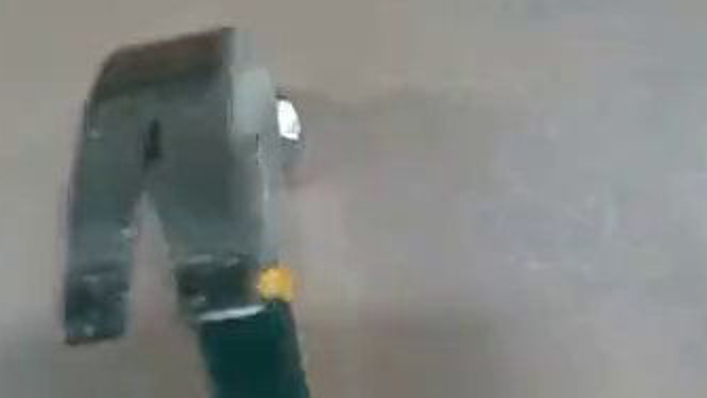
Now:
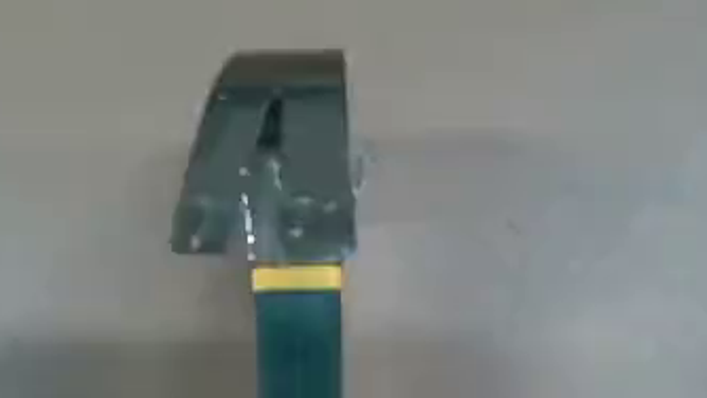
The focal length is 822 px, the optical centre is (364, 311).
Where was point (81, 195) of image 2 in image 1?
out of view
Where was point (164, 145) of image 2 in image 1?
out of view
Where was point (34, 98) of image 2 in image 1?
out of view
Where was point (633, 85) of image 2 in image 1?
out of view
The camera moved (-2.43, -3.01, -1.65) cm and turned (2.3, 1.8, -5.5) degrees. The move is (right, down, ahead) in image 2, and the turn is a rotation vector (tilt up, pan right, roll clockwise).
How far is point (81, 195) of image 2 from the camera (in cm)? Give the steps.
In image 1: out of view, so can't triangulate
Depth by eye ≈ 20.6 cm
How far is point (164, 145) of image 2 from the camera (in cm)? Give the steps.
In image 1: out of view, so can't triangulate
Depth by eye ≈ 20.6 cm
